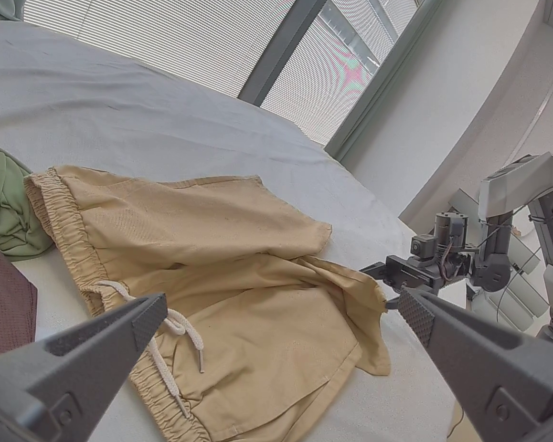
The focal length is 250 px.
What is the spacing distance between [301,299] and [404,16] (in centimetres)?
239.0

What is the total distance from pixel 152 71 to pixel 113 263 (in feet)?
3.05

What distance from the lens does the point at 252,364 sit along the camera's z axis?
0.831 feet

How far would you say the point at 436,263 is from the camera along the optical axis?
35.1cm

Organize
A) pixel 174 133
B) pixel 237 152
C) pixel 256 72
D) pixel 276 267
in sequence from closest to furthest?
pixel 276 267
pixel 174 133
pixel 237 152
pixel 256 72

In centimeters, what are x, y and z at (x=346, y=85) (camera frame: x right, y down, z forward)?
(57.7, -107.6, 174.6)

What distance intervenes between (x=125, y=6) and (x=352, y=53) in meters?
1.53

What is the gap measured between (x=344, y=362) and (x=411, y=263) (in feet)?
0.59

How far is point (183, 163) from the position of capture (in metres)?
0.46

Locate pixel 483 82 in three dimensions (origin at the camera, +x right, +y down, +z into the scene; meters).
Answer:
(1.674, -1.021, 1.396)

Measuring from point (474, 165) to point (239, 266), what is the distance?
2764mm

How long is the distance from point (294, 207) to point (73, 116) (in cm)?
50.8

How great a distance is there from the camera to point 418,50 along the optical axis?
1.62 meters

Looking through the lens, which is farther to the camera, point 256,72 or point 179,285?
point 256,72

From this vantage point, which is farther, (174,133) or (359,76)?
(359,76)

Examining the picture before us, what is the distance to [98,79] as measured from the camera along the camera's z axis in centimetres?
49.1

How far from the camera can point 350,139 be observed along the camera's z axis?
80.58 inches

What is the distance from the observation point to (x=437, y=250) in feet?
1.19

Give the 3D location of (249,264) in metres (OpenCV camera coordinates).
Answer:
(-0.035, 0.056, 0.317)

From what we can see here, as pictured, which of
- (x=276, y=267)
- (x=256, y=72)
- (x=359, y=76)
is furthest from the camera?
(x=359, y=76)

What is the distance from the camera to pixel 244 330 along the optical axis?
282mm

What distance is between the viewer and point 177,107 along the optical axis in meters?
0.67

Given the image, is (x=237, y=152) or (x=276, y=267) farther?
(x=237, y=152)
